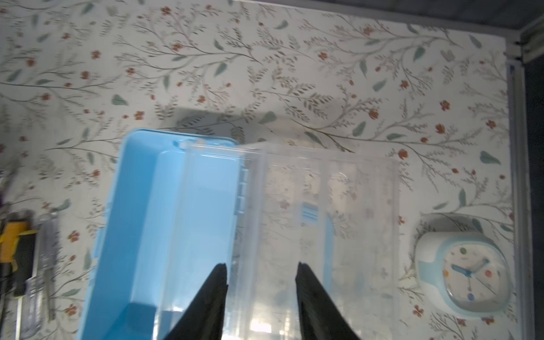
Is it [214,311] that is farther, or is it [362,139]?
[362,139]

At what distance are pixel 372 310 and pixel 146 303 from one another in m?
0.320

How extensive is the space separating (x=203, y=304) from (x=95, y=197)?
33.8 cm

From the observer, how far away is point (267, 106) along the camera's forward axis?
32.0cm

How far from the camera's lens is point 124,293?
0.856 feet

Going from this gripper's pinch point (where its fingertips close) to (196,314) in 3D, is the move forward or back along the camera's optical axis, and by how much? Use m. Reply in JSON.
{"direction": "back", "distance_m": 0.031}

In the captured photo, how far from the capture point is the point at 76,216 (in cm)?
29.8

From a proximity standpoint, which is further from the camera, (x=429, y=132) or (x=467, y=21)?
(x=467, y=21)

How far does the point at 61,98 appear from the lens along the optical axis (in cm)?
33.1

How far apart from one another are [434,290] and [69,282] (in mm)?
508

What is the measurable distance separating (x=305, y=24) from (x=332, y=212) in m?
0.311

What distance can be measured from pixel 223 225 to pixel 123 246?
131mm

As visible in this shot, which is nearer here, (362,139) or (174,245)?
(174,245)

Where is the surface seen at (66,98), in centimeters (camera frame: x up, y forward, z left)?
(11.0, 33.1, 34.1)

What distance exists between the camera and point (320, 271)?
10.89 inches

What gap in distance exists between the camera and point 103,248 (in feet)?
0.736

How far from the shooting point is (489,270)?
0.803 feet

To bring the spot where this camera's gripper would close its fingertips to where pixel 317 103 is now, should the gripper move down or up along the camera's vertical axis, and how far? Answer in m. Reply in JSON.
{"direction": "up", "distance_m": 0.148}

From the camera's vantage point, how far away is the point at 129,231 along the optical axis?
0.260 m

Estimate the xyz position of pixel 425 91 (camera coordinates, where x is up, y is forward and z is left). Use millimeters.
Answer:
(117, 318, -273)

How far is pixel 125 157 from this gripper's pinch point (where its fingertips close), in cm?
23.5

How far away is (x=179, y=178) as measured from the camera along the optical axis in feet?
0.990

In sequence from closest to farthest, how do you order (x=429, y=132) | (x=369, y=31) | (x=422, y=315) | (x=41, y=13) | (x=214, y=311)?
(x=214, y=311) → (x=422, y=315) → (x=429, y=132) → (x=369, y=31) → (x=41, y=13)

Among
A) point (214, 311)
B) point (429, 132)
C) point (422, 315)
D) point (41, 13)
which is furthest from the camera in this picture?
point (41, 13)

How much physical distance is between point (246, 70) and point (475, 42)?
40.0 cm

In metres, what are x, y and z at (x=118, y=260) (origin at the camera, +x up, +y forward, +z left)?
(-0.114, 0.245, 0.185)

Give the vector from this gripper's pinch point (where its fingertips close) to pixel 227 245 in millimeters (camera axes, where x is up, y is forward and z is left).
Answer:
(-60, 188, 50)
